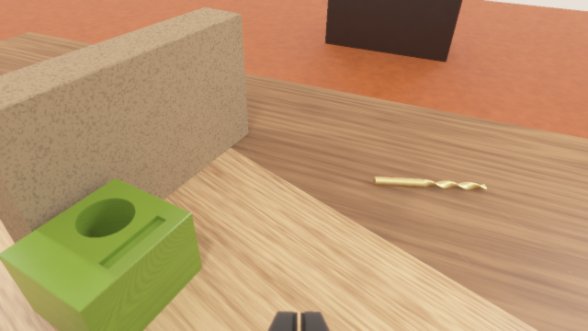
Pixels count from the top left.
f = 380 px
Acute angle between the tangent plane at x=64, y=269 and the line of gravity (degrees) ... 90
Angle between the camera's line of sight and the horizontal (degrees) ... 36
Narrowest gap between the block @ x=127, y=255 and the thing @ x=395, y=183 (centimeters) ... 16.4
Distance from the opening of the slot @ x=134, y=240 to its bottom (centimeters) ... 0.3
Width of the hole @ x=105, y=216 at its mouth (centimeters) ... 3.4
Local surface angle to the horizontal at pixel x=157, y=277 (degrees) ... 90
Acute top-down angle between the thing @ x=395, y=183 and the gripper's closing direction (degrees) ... 3
